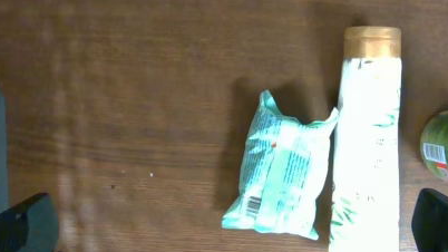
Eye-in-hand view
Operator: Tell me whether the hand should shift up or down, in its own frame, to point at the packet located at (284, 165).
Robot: Down.
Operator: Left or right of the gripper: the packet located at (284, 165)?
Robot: Right.
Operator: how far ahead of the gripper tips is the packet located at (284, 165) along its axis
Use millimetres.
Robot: Around 177 millimetres.
